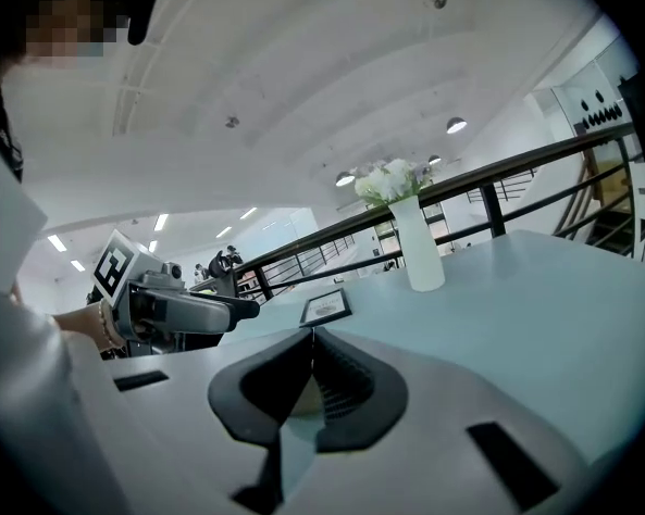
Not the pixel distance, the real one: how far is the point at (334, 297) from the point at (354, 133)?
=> ~4542 mm
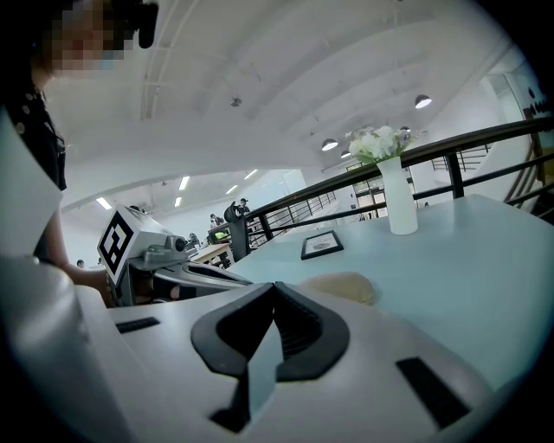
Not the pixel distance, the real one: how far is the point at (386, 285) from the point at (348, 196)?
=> ~6517 mm
